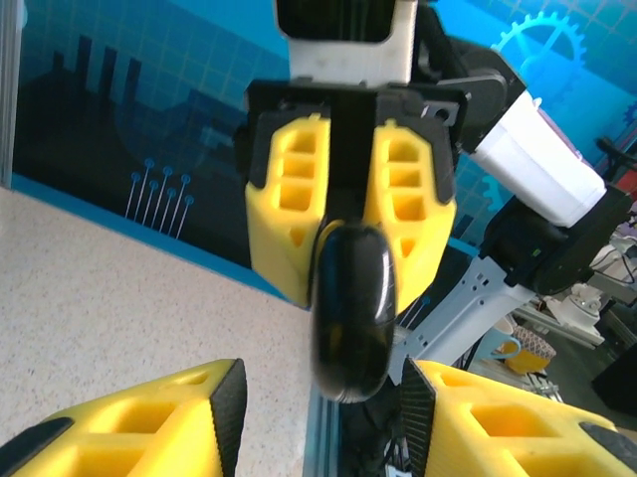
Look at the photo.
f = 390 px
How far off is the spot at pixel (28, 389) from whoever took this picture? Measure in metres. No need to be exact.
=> 0.44
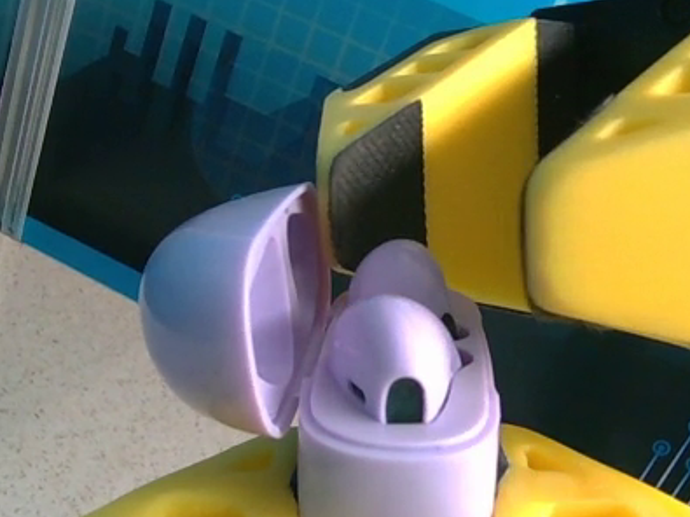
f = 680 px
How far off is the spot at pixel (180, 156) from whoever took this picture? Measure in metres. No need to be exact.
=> 0.77
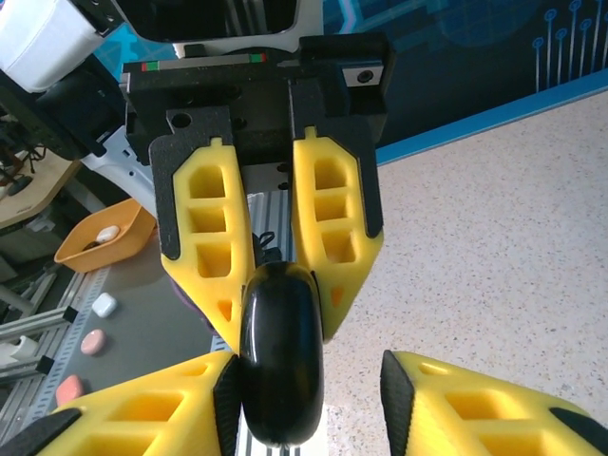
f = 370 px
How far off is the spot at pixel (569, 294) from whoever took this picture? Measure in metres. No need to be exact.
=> 0.44
